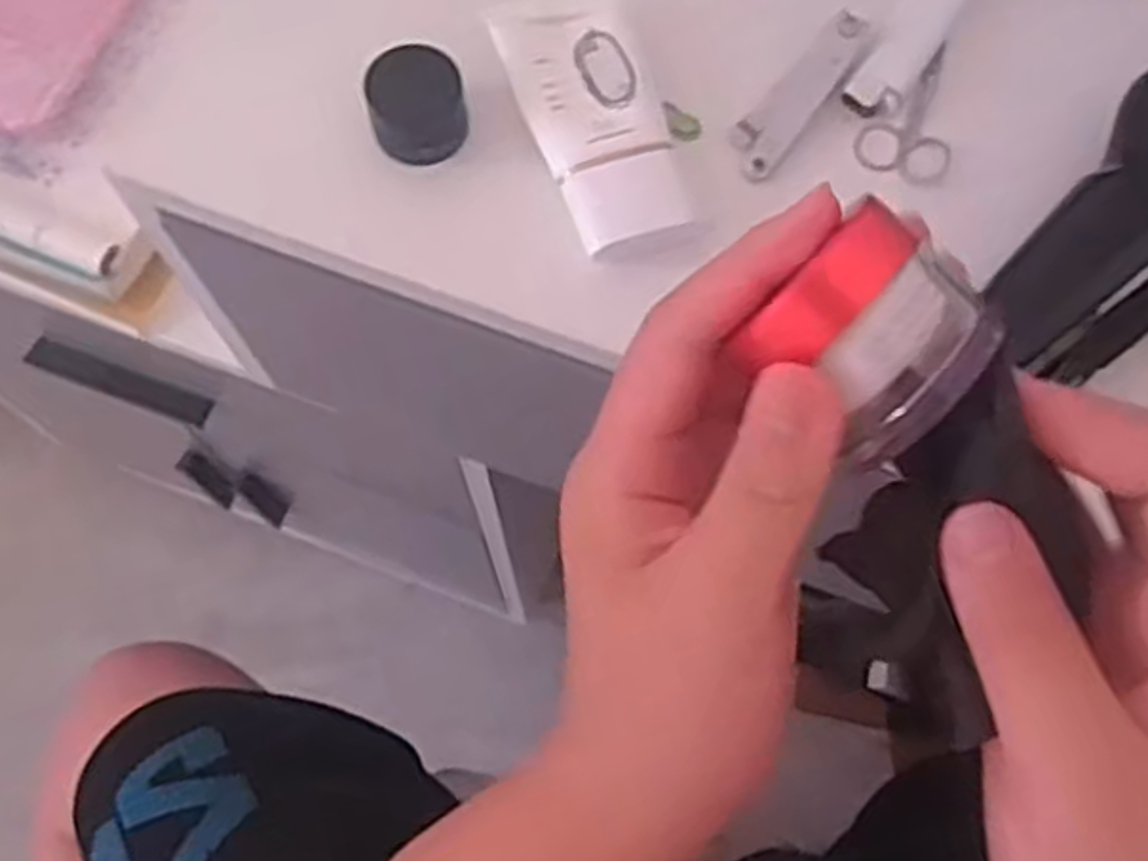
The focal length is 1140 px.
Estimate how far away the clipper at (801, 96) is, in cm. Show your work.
Edge pixels: (862, 17), (741, 171)
True span ≈ 7.2 cm
Span in pixels = √((862 - 741)² + (171 - 17)²) = 196 px
Depth = focal length · true span / span in pixels = 1140 · 7.2 / 196 = 41.9 cm
